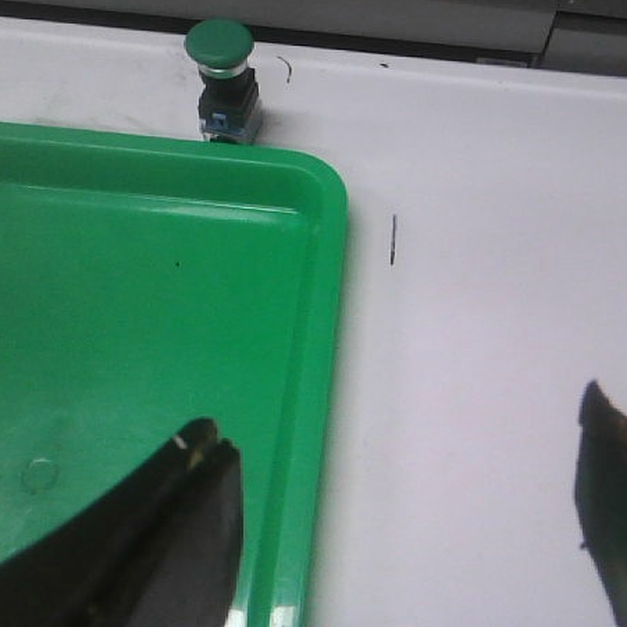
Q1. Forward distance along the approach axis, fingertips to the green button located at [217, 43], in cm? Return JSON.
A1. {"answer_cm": 30.8}

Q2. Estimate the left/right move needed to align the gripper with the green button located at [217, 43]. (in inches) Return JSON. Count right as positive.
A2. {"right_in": -4.0}

